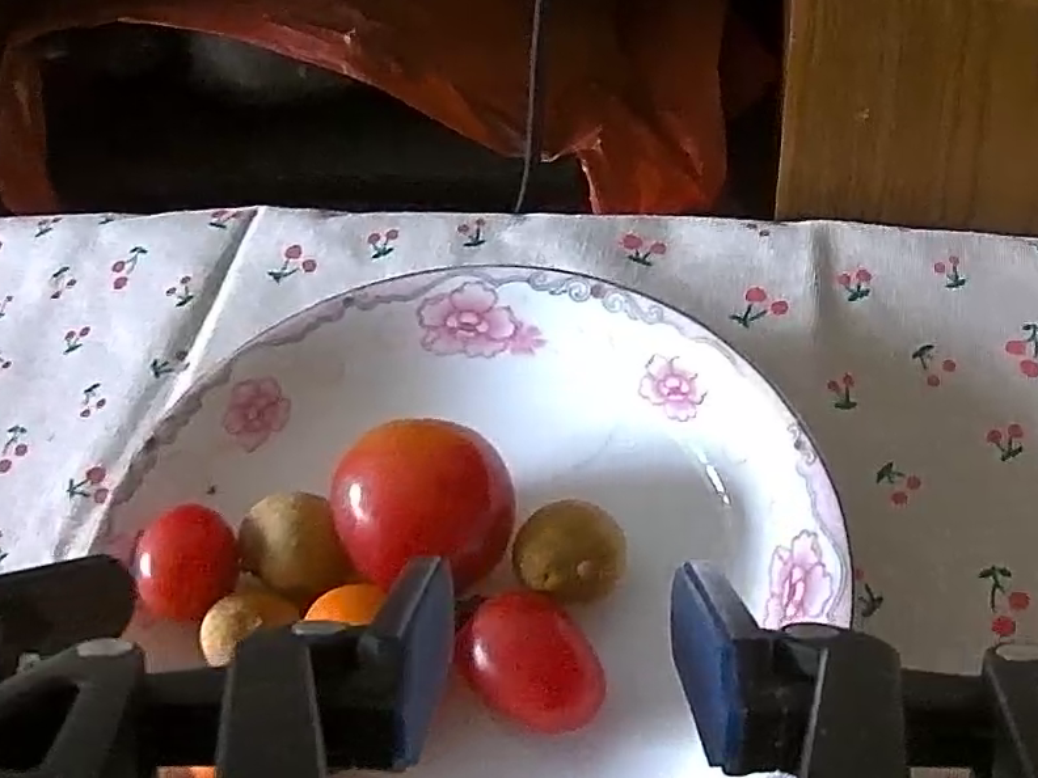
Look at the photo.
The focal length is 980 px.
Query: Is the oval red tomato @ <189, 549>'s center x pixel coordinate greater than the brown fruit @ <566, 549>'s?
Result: no
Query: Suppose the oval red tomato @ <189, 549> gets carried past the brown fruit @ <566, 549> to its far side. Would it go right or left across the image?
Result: right
